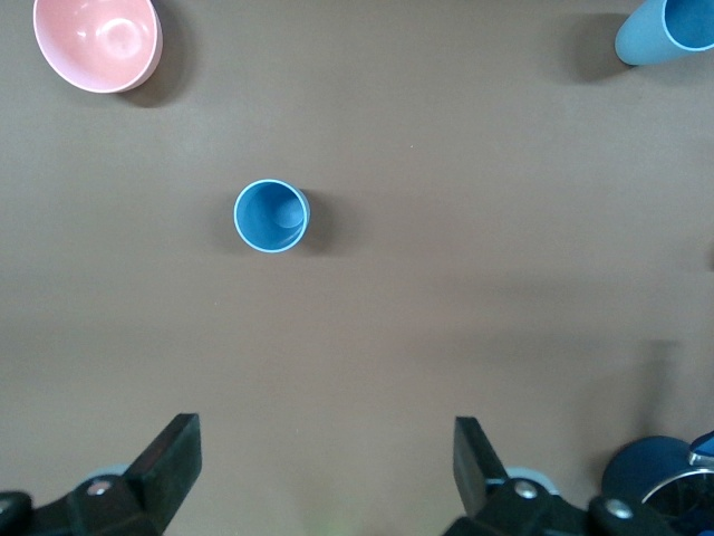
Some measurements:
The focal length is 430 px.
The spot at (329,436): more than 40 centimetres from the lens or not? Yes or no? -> Yes
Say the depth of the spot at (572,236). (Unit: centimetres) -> 57.0 centimetres
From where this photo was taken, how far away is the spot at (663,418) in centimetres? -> 62.5 centimetres
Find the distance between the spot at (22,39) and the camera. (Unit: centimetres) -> 52.6 centimetres
